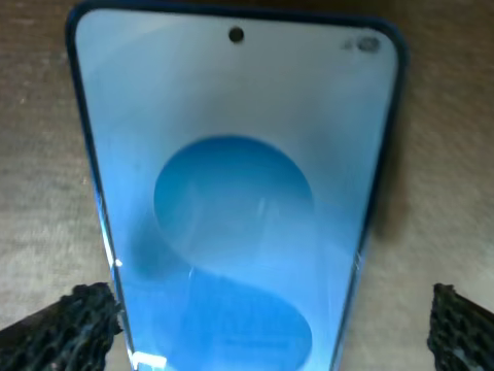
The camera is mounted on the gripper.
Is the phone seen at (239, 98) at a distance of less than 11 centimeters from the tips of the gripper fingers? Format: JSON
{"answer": true}
